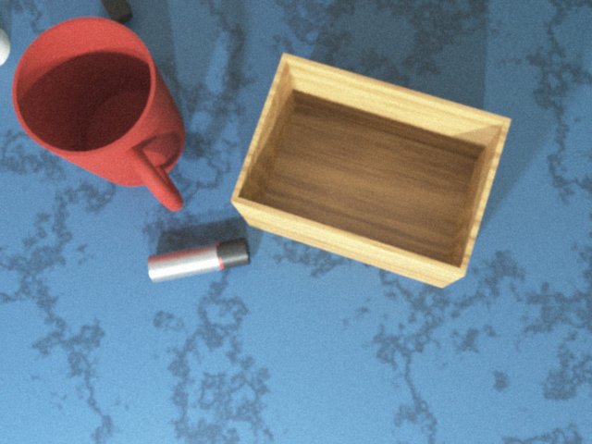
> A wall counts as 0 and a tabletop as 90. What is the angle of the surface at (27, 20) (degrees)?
90 degrees
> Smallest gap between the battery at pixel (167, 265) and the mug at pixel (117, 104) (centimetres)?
3.0 centimeters
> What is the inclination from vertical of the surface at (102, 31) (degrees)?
2 degrees
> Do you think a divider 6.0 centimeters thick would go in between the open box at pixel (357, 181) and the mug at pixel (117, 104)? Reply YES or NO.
NO
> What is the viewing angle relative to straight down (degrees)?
11 degrees
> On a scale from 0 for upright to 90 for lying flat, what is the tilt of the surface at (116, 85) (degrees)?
4 degrees
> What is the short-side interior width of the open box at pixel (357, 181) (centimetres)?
8.5 centimeters
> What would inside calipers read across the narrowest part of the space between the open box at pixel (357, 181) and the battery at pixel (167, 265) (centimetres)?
1.0 centimeters
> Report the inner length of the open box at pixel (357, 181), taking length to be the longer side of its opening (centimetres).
12.8 centimeters
